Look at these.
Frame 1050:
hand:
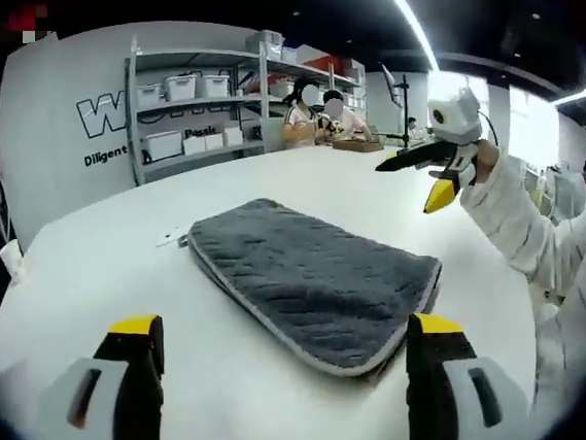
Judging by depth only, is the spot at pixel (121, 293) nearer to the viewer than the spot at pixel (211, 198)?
Yes.
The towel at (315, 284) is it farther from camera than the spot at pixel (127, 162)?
No.
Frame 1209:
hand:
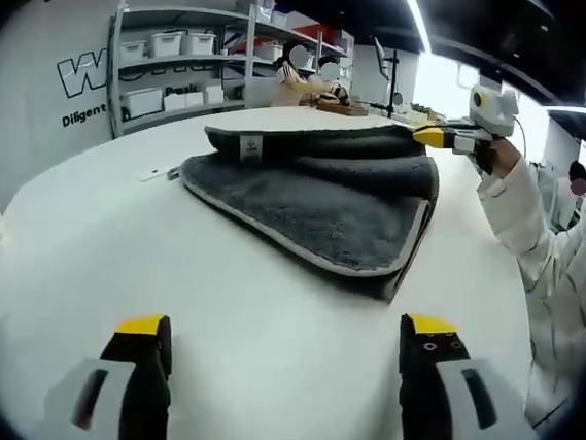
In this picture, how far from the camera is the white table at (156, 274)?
15.4 cm.
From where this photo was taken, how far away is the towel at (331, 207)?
22.2 cm.
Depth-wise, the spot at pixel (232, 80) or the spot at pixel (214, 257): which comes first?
The spot at pixel (214, 257).
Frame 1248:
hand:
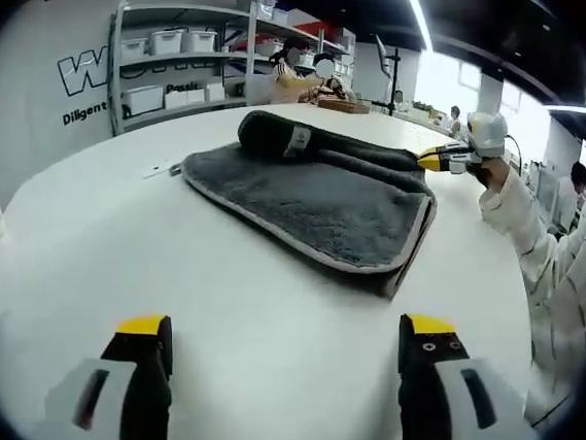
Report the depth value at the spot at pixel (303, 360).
11.3 cm.
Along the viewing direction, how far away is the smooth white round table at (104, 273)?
13.9 cm.
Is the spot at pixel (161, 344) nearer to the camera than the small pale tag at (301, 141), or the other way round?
The spot at pixel (161, 344).
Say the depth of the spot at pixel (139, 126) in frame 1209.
179.8 cm.
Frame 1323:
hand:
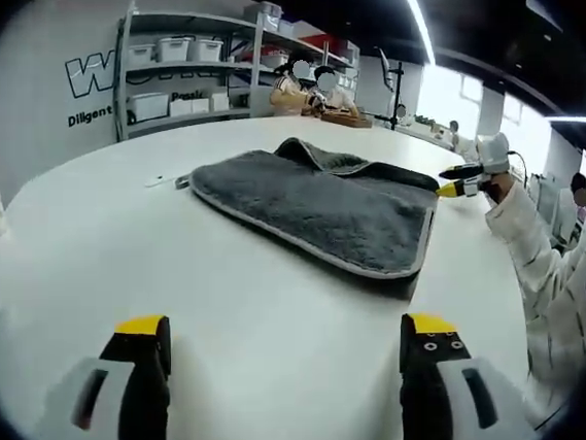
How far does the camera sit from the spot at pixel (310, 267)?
19.5 cm.
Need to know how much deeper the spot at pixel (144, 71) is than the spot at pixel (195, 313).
124.4 cm.
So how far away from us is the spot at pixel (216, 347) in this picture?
11.8 cm.
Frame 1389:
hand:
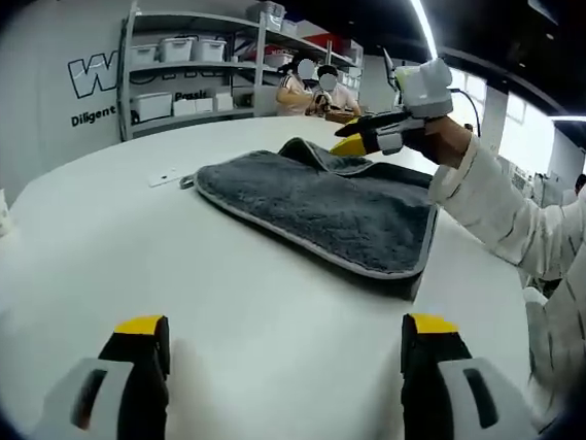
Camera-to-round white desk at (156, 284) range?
15.3 cm.
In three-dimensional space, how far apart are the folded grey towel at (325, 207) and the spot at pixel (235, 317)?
14.9 cm.
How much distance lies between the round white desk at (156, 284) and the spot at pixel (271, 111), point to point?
188.7 cm.
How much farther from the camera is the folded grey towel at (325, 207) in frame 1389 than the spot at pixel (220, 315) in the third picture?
10.5 cm.
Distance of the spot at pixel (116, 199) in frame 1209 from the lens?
24.6 cm.
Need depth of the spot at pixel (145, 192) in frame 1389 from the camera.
29.1 cm.
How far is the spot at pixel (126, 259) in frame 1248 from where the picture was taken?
15.9 cm.
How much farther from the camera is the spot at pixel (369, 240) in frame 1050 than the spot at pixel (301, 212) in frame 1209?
7.9 cm.
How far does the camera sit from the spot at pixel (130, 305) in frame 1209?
12.4 cm.
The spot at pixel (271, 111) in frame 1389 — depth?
174.6 cm.
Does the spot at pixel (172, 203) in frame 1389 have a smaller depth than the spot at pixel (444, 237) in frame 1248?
No.
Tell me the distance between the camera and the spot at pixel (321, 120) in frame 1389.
135.3 cm.
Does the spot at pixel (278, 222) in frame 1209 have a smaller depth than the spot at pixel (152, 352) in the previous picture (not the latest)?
No.
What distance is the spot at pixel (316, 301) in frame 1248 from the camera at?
15.1 cm.
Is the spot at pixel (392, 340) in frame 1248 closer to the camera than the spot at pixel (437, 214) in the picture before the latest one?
Yes.
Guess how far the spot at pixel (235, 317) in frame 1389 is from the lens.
14.2 cm.
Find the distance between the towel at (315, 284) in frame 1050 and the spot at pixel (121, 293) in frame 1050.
25.9 cm.
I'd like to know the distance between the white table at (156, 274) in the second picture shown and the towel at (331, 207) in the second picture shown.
17.9 cm.
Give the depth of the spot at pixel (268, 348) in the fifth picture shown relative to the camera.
12.4 cm.
